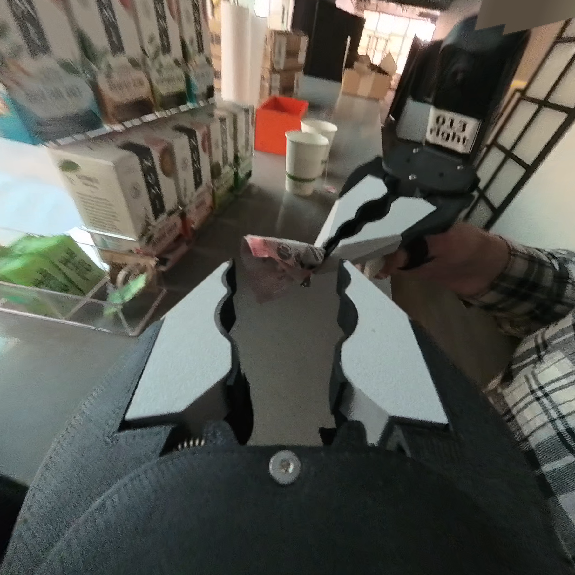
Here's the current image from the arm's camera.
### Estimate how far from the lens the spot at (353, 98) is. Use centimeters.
180.3 centimeters

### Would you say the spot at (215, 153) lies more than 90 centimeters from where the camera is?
No

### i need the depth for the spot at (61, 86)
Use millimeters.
244 millimeters

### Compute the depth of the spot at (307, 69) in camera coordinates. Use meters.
3.937 meters

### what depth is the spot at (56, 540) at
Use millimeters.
43 millimeters

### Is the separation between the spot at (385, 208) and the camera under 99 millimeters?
No

